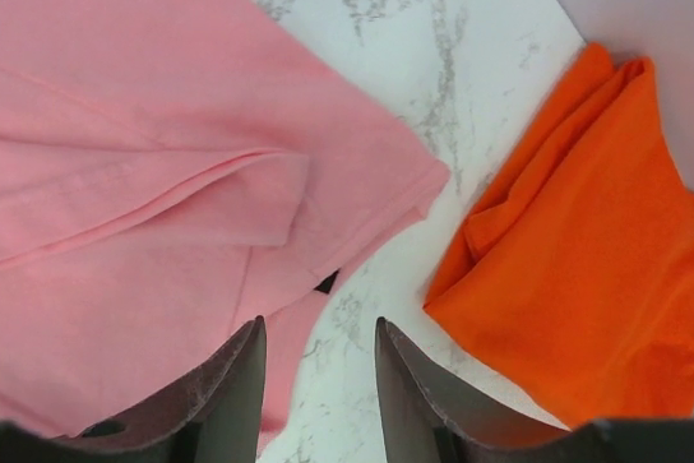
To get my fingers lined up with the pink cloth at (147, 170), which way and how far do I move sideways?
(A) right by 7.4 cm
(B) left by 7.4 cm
(B)
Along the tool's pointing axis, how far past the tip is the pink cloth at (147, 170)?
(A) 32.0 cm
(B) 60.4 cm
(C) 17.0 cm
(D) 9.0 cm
(D)
